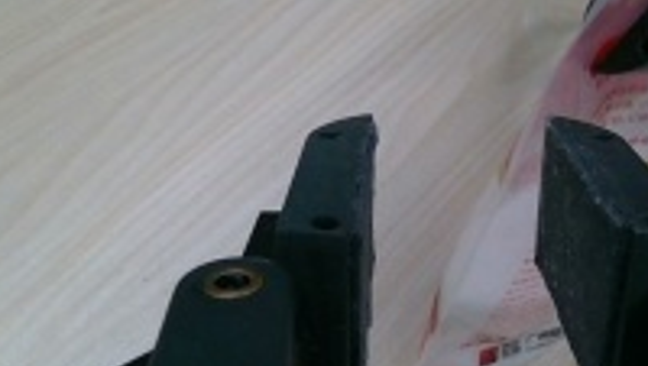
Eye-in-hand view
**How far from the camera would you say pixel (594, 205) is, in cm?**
8.2

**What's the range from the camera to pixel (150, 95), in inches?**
13.9

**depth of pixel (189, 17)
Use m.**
0.388

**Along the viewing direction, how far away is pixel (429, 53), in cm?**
38.3

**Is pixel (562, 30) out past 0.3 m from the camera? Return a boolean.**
true

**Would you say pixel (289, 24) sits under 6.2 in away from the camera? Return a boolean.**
false

